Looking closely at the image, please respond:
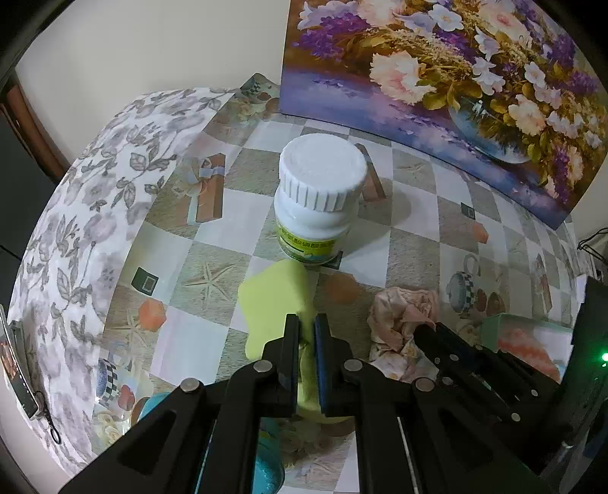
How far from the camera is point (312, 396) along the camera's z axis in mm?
114

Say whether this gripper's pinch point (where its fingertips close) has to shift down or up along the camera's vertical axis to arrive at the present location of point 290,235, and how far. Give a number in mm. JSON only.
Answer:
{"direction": "up", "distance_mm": 52}

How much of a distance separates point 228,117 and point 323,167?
232 mm

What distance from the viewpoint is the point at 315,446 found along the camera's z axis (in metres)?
0.15

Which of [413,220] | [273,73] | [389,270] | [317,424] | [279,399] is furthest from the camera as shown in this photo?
[273,73]

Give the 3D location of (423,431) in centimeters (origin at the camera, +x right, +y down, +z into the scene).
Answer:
(3.6, 5.0, 4.8)

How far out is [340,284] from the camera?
0.20 meters

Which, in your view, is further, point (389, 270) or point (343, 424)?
point (389, 270)

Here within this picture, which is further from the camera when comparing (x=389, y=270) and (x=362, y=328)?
(x=389, y=270)

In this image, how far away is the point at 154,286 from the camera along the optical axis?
7.28 inches

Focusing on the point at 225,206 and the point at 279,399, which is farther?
the point at 225,206

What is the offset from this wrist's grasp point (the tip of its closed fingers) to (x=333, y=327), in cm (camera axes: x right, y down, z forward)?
(2.5, 2.1, 5.7)

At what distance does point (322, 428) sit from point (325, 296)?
0.11 metres

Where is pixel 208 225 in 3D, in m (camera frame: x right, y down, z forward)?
(-0.093, -0.035, 0.213)

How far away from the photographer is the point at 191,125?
27.5 centimetres

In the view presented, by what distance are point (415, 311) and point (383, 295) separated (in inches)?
1.18

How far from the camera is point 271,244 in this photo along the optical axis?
0.692 ft

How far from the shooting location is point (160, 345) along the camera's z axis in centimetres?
16.8

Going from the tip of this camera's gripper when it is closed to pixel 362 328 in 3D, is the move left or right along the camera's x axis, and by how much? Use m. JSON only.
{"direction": "right", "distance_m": 0.051}

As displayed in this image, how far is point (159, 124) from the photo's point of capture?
10.93 inches

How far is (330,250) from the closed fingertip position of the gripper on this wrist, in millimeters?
65

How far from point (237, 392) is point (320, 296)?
5.44 inches

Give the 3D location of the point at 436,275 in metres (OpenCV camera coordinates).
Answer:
(0.136, 0.015, 0.209)

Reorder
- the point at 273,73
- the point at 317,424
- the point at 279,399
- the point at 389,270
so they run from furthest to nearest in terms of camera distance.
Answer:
the point at 273,73 → the point at 389,270 → the point at 317,424 → the point at 279,399

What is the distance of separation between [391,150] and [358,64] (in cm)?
12.6

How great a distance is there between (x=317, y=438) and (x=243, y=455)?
149 mm

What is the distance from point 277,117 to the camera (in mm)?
284
